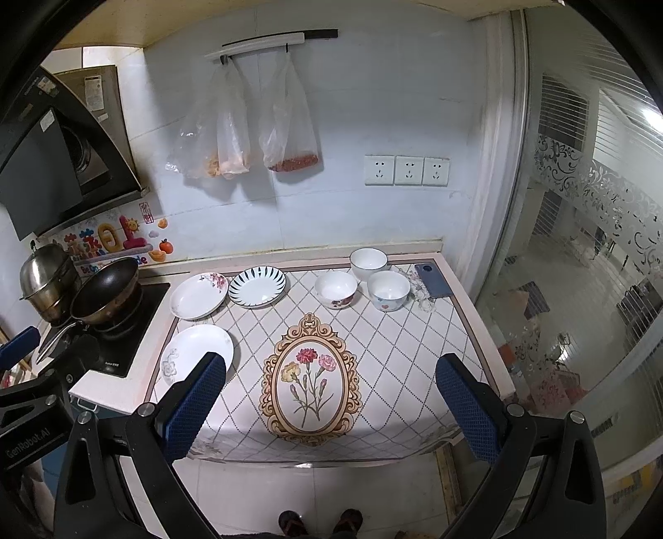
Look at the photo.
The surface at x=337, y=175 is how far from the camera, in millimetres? About 636 mm.
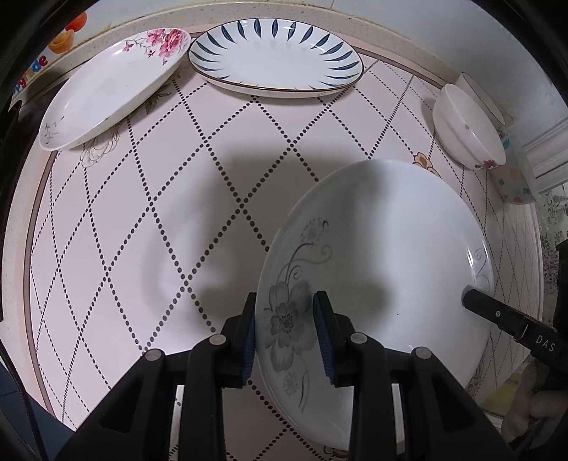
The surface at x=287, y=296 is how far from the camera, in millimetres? About 115 mm.
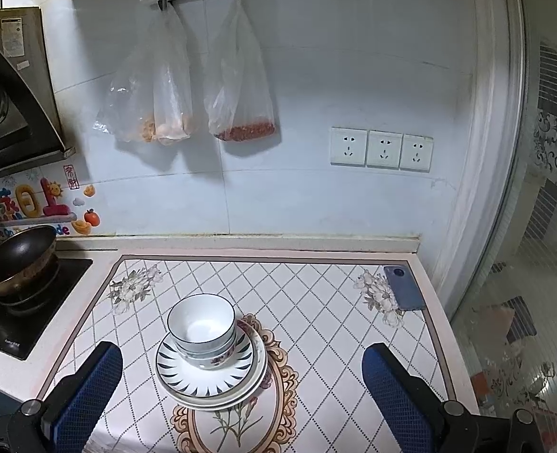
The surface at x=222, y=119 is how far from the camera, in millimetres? About 596 mm.
